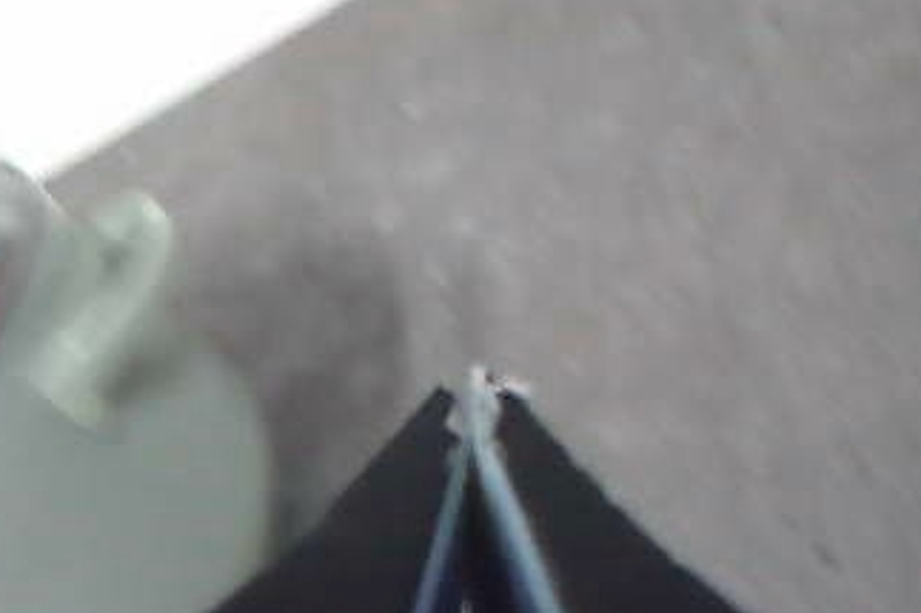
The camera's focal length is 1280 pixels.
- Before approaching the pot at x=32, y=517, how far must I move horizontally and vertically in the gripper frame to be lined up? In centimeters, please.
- left 12cm, down 13cm
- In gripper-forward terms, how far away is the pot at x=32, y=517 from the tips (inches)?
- 6in
